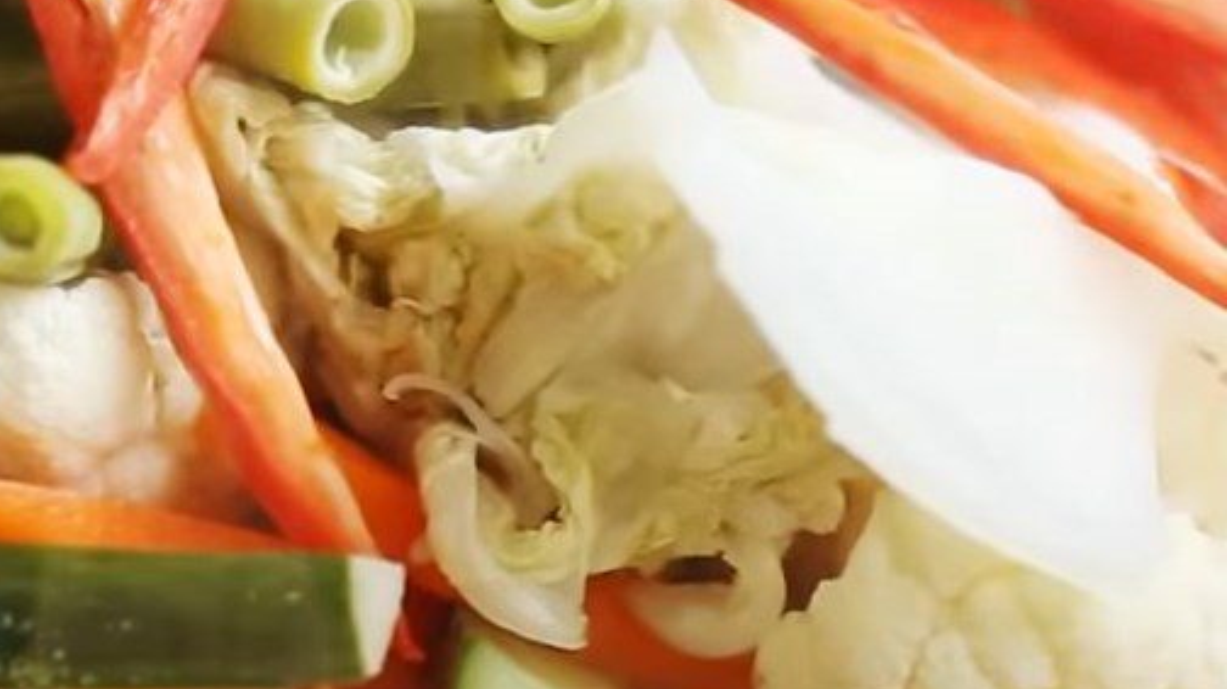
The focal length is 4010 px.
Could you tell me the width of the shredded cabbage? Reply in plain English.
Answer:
The shredded cabbage measures 4.1 centimetres across.
